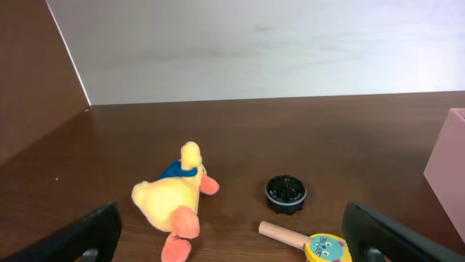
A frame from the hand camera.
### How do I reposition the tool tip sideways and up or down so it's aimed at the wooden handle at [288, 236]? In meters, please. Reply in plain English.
The alignment correction needed for the wooden handle at [288, 236] in the tool frame is 0.060 m right and 0.145 m down.

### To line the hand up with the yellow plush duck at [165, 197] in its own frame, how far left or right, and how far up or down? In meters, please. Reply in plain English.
To center the yellow plush duck at [165, 197] on the tool axis, the gripper moves 0.077 m left and 0.113 m down.

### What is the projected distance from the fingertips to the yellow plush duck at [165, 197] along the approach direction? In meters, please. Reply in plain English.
The approach depth from the fingertips to the yellow plush duck at [165, 197] is about 0.136 m.

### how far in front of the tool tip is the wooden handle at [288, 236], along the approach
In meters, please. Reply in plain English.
Along the gripper's pointing direction, the wooden handle at [288, 236] lies ahead of the fingertips by 0.110 m.

